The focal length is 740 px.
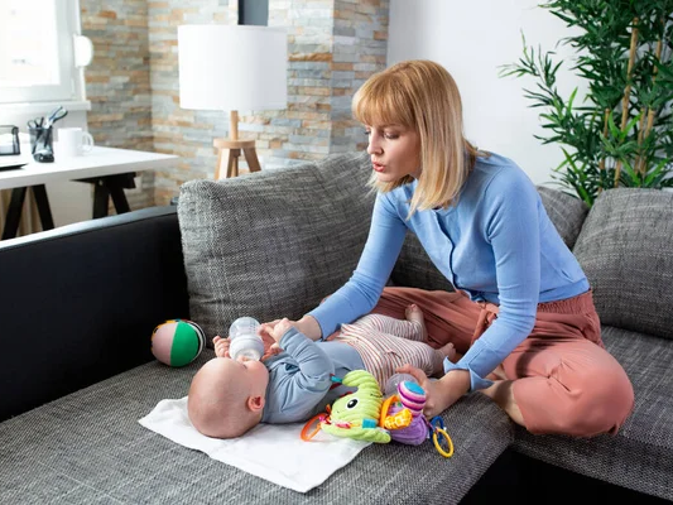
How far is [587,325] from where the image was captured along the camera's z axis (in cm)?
171

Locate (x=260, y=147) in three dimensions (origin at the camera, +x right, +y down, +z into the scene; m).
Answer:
(-0.37, -0.51, 3.59)

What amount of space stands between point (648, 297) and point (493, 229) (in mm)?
733

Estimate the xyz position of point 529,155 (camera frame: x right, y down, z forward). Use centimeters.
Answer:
(87, -44, 336)

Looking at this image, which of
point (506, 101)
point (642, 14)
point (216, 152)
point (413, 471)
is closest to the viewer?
point (413, 471)

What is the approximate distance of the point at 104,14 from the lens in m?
3.80

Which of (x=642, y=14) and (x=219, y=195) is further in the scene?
(x=642, y=14)

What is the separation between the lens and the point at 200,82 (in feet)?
9.55

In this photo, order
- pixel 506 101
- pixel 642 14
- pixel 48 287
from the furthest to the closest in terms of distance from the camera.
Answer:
pixel 506 101, pixel 642 14, pixel 48 287

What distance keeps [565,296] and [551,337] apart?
0.10 m

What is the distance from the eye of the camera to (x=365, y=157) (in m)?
2.33

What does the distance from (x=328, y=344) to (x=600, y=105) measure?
6.18 ft

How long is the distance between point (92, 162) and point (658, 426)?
7.29 feet

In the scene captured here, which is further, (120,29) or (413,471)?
(120,29)

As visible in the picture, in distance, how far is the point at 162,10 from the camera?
13.2 feet

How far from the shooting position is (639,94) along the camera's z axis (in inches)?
110

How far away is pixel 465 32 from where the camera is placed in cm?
340

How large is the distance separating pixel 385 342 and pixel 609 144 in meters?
1.62

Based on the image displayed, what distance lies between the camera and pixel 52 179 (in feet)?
8.70

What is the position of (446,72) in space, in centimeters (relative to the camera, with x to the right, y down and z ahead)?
(22, -36, 151)

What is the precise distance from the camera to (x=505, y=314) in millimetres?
1555

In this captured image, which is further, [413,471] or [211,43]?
[211,43]

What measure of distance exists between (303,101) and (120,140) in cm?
119
